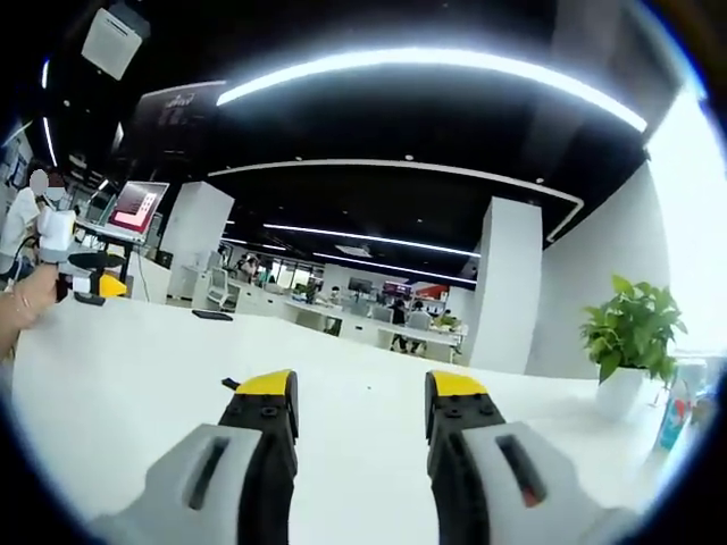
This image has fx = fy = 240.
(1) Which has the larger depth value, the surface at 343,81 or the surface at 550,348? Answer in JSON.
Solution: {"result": "surface at 550,348"}
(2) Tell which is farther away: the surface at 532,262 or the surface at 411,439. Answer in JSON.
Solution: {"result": "surface at 532,262"}
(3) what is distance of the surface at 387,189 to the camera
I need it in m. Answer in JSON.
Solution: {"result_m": 3.74}
